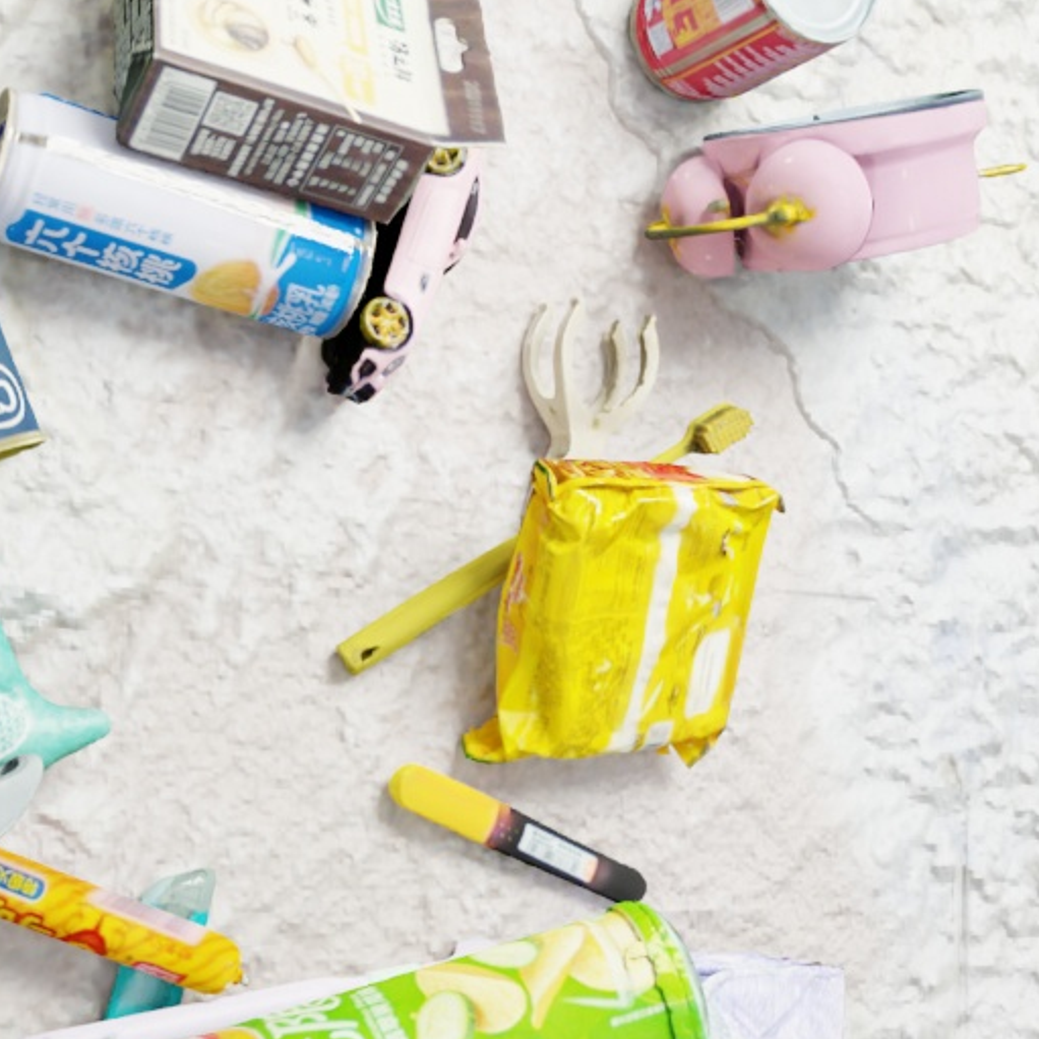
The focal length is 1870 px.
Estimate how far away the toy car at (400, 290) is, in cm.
70.5
